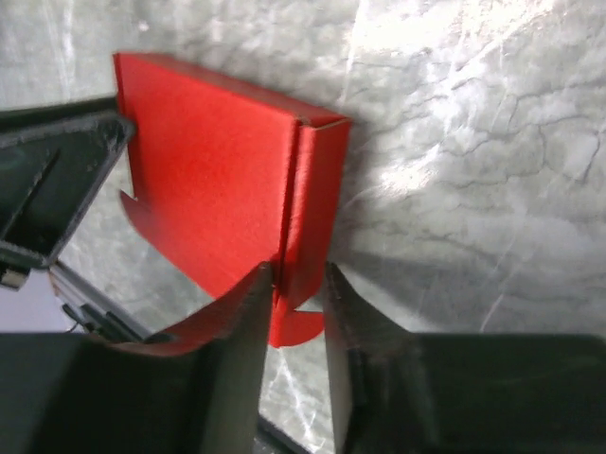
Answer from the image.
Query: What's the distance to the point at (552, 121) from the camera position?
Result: 9.2 centimetres
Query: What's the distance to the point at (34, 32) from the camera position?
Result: 31.7 centimetres
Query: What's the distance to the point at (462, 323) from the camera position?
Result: 12.8 centimetres
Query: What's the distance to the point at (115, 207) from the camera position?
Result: 32.6 centimetres
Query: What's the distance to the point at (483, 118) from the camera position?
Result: 10.3 centimetres
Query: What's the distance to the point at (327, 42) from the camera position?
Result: 12.8 centimetres
